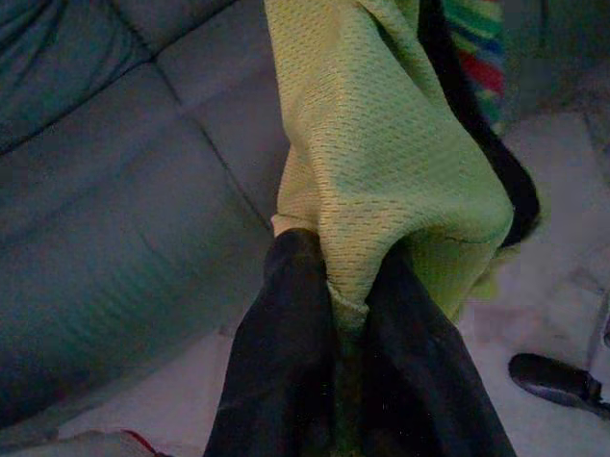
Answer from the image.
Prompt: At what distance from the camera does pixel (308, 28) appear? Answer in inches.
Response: 3.7

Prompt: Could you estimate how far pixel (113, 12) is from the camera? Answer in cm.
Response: 81.7

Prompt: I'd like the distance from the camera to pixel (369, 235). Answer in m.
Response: 0.065

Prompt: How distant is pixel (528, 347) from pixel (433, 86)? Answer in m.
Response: 0.756

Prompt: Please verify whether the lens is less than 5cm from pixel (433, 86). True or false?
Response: False.

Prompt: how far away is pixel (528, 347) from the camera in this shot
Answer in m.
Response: 0.692

